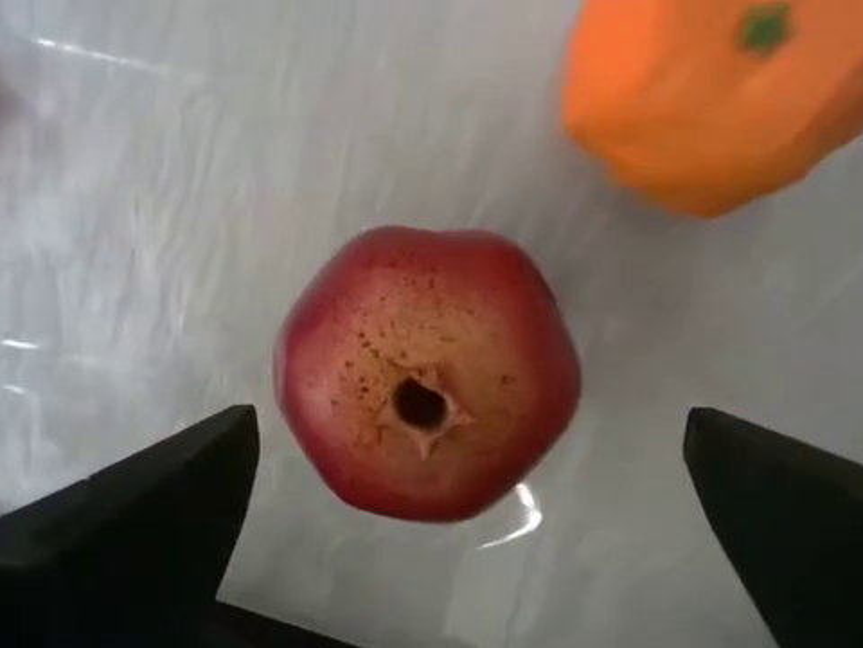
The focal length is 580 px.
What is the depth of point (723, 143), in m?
0.122
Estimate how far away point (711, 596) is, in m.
0.206
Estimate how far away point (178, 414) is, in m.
0.216
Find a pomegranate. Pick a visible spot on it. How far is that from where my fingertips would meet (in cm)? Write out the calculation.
Where the fingertips would meet: pixel (476, 431), depth ≈ 11.0 cm
Pomegranate: pixel (427, 371), depth ≈ 11.9 cm
Forward = object depth - fingertip depth = 11.9 - 11.0 = 0.9 cm
Right of the fingertips ≈ -0.9 cm
Down from the fingertips ≈ -1.0 cm
Straight-line distance = √(forward² + right² + down²) = √(0.9² + (-0.9)² + (-1.0)²) = 1.6 cm
